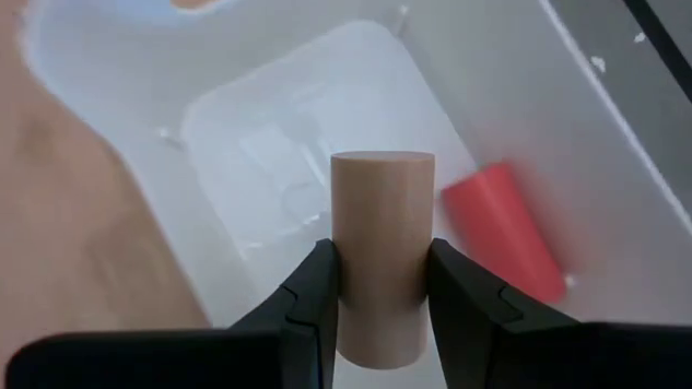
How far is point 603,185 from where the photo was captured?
114 mm

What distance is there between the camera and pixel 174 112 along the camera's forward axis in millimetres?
163

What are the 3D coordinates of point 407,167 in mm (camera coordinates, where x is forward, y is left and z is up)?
(88, -15, 7)

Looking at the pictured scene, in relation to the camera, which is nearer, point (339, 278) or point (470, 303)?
point (470, 303)

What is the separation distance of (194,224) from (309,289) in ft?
0.275

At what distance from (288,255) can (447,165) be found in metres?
0.089

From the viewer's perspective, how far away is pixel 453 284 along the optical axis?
0.266ft

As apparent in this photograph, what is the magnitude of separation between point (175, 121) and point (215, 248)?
0.064 metres

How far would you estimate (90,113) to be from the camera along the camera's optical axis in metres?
0.105

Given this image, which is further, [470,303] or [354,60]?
[354,60]

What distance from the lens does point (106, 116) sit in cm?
11.3

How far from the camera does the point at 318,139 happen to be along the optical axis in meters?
0.173

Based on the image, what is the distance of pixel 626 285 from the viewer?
0.124m

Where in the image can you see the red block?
[503, 226]

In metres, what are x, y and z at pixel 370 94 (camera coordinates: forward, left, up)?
(0.177, -0.012, 0.050)

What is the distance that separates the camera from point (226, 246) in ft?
0.536

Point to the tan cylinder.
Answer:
[379, 255]

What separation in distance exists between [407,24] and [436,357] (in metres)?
0.159

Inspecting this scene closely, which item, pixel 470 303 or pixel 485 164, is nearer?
pixel 470 303
